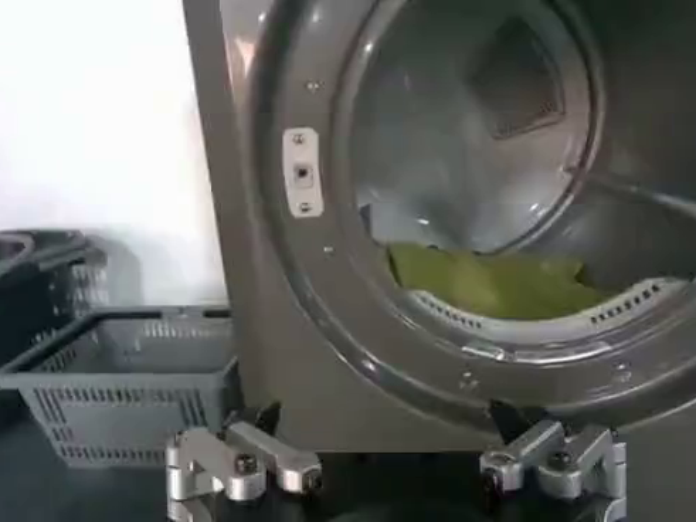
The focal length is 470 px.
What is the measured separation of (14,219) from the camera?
7.2 cm

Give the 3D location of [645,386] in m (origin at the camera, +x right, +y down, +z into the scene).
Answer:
(0.020, 0.008, 0.031)

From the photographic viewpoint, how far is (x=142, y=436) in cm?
4.9

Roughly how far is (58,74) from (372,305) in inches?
2.41

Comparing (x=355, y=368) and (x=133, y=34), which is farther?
(x=133, y=34)

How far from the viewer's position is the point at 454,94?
0.063 metres

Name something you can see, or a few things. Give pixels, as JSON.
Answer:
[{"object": "clothes", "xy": [492, 280]}]

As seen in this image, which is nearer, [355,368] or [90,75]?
[355,368]

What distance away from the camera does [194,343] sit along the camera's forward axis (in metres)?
0.063

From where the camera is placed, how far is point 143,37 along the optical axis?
0.207 feet

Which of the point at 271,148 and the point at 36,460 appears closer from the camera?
the point at 271,148

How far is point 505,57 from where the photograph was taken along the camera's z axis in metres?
0.061

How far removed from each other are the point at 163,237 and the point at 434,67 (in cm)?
4.7

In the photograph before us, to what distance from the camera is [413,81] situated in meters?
0.061

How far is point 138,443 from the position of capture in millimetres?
49

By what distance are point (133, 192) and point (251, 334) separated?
50 mm

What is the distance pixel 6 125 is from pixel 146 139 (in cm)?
2.0

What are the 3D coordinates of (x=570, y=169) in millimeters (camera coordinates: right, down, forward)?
(30, -12, 62)
